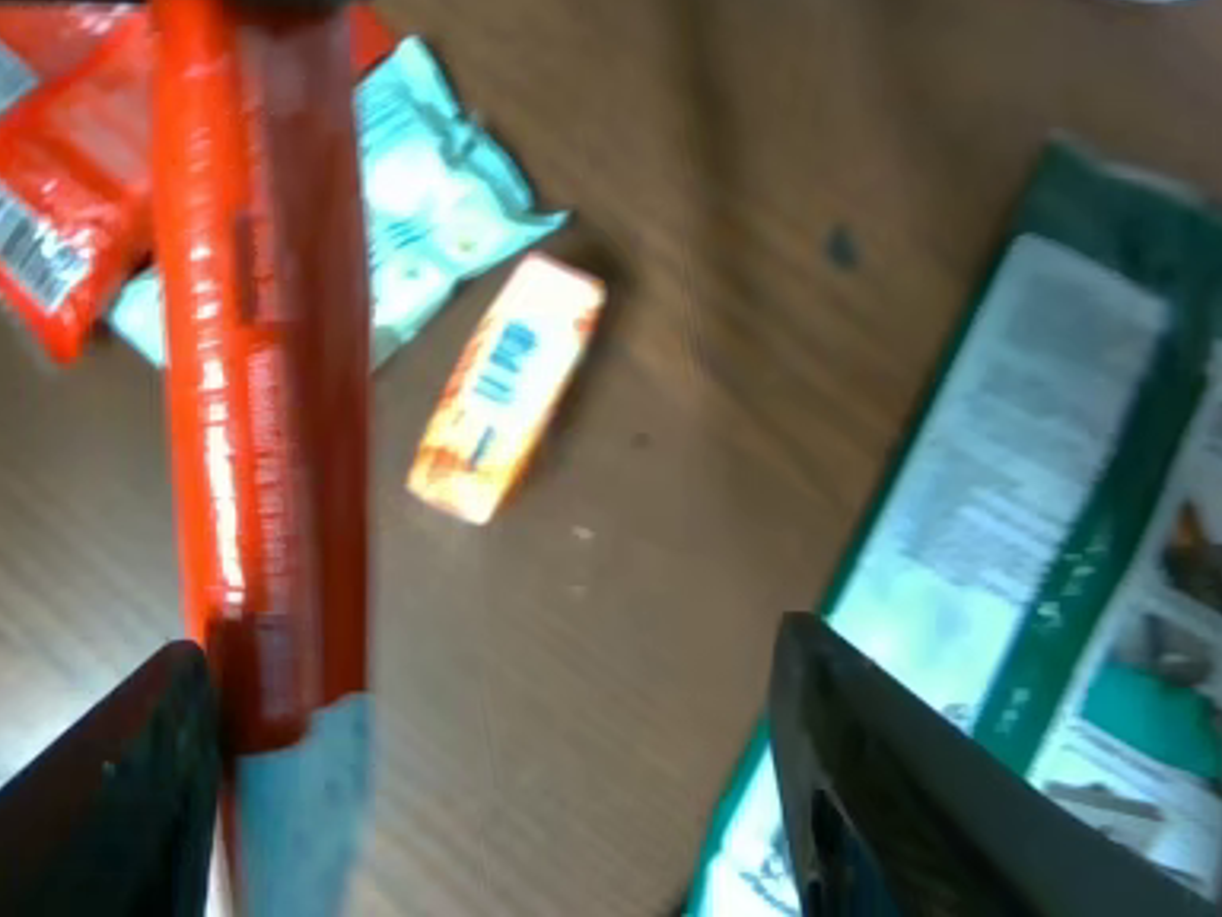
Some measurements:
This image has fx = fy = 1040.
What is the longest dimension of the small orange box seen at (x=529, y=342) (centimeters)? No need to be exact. Best guess, 8cm.
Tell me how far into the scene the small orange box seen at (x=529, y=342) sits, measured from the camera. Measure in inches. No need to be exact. It's about 11in away.
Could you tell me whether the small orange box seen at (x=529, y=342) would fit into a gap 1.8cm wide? No
